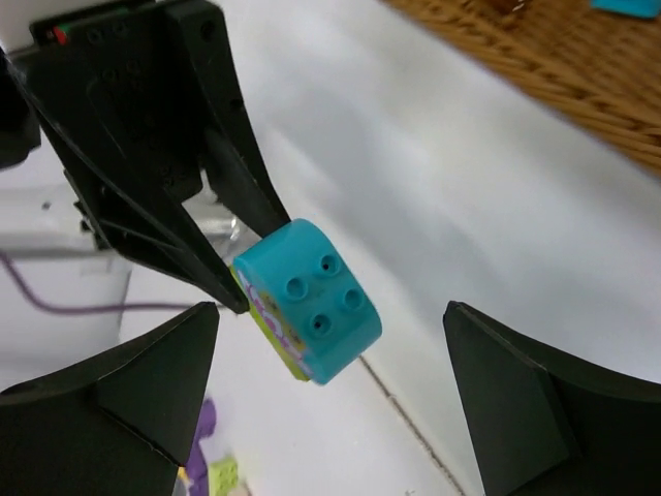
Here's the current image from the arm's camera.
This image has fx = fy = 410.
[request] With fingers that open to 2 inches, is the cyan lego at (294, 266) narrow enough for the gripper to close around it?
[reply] yes
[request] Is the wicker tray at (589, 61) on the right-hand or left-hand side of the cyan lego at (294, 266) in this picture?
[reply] right
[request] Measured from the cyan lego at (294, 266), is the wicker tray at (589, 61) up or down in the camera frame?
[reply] up
